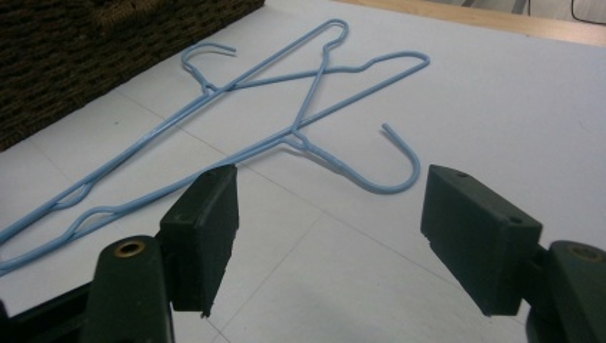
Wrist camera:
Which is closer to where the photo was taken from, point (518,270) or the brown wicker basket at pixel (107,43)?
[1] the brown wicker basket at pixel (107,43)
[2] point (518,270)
2
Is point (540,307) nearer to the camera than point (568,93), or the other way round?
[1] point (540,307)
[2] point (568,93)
1
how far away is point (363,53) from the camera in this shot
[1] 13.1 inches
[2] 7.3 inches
1
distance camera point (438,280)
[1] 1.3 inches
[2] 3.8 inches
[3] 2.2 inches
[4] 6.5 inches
4
